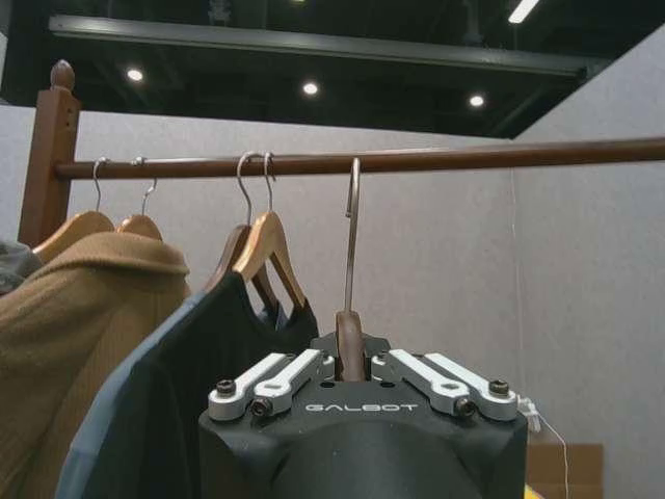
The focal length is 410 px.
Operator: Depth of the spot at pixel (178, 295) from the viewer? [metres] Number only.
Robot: 0.537
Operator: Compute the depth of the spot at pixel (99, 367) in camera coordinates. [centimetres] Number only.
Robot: 40.3
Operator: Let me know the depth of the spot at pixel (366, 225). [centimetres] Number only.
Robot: 207.7
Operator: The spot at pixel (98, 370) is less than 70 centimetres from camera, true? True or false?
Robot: True.
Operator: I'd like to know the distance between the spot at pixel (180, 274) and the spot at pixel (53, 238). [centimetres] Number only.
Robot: 14.8
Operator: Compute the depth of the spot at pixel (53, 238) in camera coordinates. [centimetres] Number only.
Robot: 47.3
